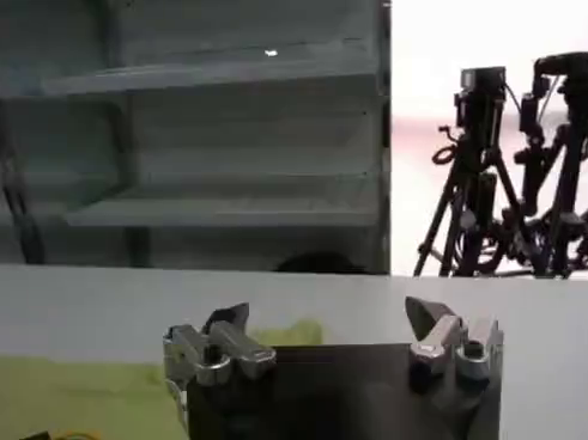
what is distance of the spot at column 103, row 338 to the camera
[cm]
43.0 cm
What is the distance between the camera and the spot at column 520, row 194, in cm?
108.6 cm
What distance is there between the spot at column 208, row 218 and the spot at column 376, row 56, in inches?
23.0 in
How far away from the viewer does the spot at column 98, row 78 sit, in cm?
103.5 cm
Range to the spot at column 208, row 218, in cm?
107.9 cm
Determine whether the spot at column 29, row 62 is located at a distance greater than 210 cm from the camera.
No
